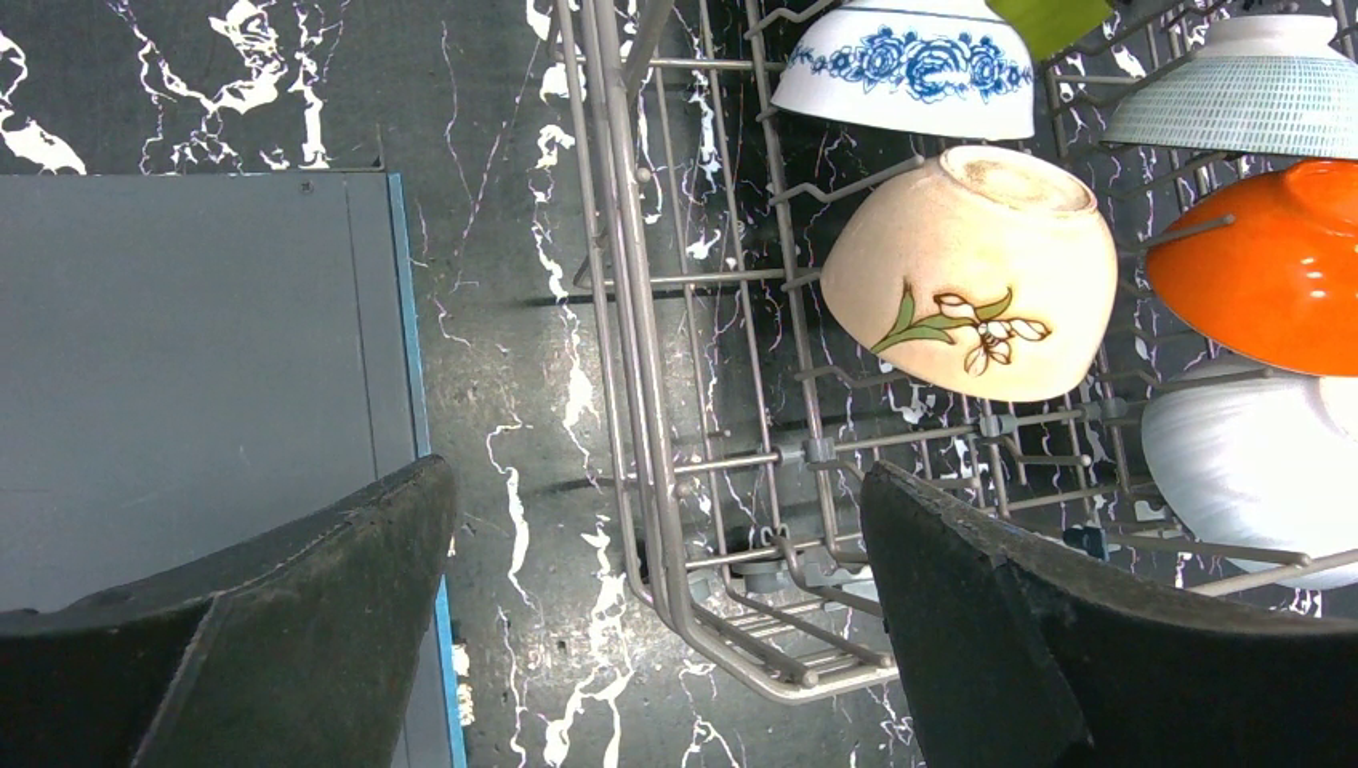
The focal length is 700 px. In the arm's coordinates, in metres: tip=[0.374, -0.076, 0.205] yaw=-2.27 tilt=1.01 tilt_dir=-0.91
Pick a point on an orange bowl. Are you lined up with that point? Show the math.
Orange bowl: pixel (1256, 279)
Going straight down, the gripper lands at: (537, 467)
Error right in the picture: about 0.295 m
Error up in the picture: about 0.082 m
Picture right, in the arm's axes = (cos(yaw), sin(yaw)) = (cos(-2.27), sin(-2.27)) = (-0.644, -0.765)
Picture up, in the arm's axes = (-sin(yaw), cos(yaw)) = (0.765, -0.644)
Move = error right * picture right + error up * picture up = 0.295 * (-0.644, -0.765) + 0.082 * (0.765, -0.644) = (-0.127, -0.278) m
Target = tip + move = (0.374, -0.076) + (-0.127, -0.278) = (0.247, -0.354) m
Distance to move = sqrt((-0.127)^2 + (-0.278)^2) = 0.306 m
Lined up (within 0.02 m)? 0.306 >= 0.02, so no
